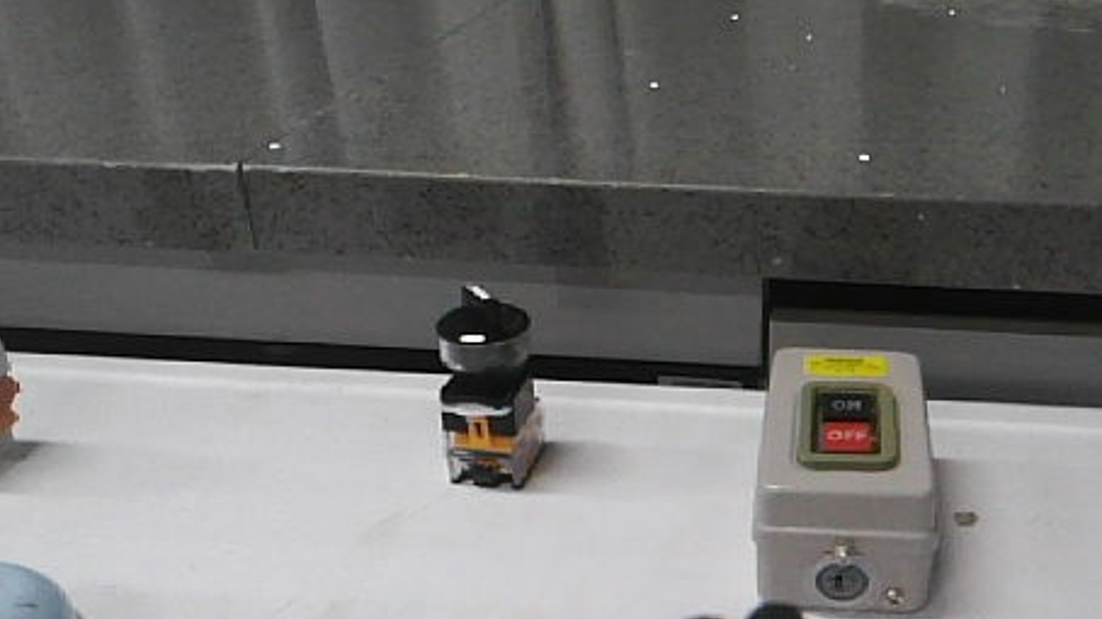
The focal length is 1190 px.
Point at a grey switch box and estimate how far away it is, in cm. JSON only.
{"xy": [848, 479], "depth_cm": 38.3}
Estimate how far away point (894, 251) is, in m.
0.491
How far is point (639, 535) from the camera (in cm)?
44.1
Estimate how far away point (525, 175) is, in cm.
50.2
